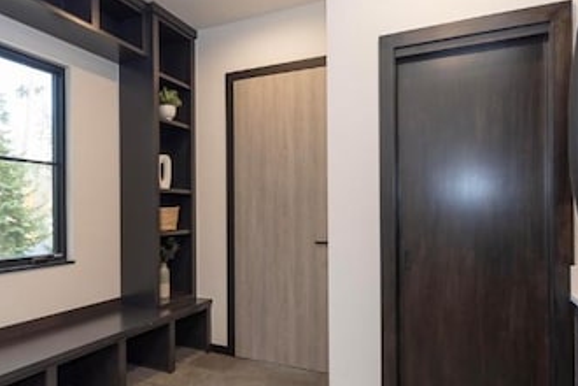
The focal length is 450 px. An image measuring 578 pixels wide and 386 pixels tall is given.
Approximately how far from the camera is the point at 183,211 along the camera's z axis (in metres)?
3.60

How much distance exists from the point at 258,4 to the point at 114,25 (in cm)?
106

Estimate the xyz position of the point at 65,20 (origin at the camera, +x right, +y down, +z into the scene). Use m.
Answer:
(-1.29, -0.99, 2.45)

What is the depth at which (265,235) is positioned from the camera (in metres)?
3.40

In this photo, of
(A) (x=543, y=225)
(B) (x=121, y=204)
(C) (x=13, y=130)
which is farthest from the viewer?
(B) (x=121, y=204)

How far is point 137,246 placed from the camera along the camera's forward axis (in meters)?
3.19

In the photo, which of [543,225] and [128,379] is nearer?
[543,225]

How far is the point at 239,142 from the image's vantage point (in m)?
3.48

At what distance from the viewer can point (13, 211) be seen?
8.17 ft

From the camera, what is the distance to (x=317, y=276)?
3.27 m

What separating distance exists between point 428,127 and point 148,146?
1.87 meters

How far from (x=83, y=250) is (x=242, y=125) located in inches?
58.3

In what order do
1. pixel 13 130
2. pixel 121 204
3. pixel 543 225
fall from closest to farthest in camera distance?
pixel 543 225 → pixel 13 130 → pixel 121 204

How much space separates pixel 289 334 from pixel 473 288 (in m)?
1.52

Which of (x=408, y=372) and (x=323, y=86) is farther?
(x=323, y=86)

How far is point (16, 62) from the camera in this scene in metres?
2.53

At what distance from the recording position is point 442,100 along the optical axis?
2253 millimetres

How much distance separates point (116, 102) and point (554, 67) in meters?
2.64

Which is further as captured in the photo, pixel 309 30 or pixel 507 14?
pixel 309 30

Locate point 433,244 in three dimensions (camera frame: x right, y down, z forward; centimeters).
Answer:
(65, 25, 226)

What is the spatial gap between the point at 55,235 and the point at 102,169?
1.90 ft

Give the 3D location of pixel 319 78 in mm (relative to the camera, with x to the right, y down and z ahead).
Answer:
(187, -803, 3271)

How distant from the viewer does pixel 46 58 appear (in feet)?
8.69
